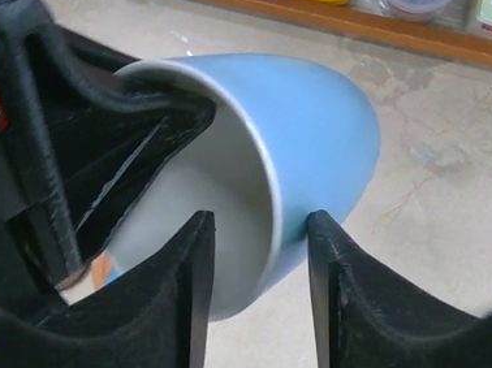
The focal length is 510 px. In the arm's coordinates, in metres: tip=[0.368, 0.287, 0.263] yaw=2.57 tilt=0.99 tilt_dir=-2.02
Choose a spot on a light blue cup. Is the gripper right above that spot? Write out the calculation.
Light blue cup: at (289, 147)
Where the gripper would land: (324, 215)
Gap right in the image: about 0.009 m (measured in the arm's xy plane; from this camera angle, the point appears left of the landing spot)
Gap up in the image: about 0.020 m
Image right, in the arm's axes = (cos(yaw), sin(yaw)) = (cos(2.57), sin(2.57)) = (-0.841, 0.541)
Image up, in the arm's axes = (-sin(yaw), cos(yaw)) = (-0.541, -0.841)
Move = gap right * image right + gap up * image up = 0.009 * (-0.841, 0.541) + 0.020 * (-0.541, -0.841) = (-0.018, -0.012) m
Target = tip + move = (0.368, 0.287) + (-0.018, -0.012) = (0.350, 0.275) m
Distance to move = sqrt((-0.018)^2 + (-0.012)^2) = 0.022 m
Lined up (within 0.02 m)? 0.022 >= 0.02, so no
